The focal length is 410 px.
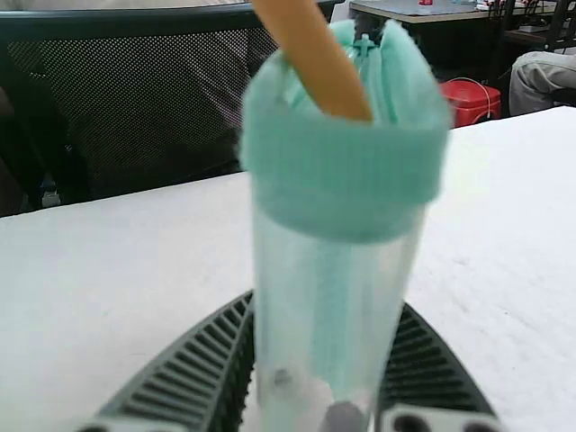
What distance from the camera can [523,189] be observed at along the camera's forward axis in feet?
1.49

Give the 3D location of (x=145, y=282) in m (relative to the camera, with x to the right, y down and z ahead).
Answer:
(-0.122, 0.055, 0.344)

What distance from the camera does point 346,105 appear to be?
0.290ft

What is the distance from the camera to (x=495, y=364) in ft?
0.88

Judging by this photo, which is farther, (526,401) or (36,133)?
(36,133)

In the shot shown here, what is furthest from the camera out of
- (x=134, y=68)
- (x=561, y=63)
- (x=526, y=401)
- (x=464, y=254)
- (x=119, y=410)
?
(x=561, y=63)

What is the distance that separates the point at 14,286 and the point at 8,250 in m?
0.06

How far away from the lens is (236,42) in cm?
56.2

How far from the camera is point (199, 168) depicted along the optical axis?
67.0 cm

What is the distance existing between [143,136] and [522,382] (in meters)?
0.55

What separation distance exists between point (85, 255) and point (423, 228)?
1.032 ft

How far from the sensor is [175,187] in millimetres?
478

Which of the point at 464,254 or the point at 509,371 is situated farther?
the point at 464,254

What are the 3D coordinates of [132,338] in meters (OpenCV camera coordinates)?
(-0.113, 0.088, 0.295)

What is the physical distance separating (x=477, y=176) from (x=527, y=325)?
0.23 metres

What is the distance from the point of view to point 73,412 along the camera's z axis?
249 mm

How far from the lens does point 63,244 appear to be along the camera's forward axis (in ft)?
1.28
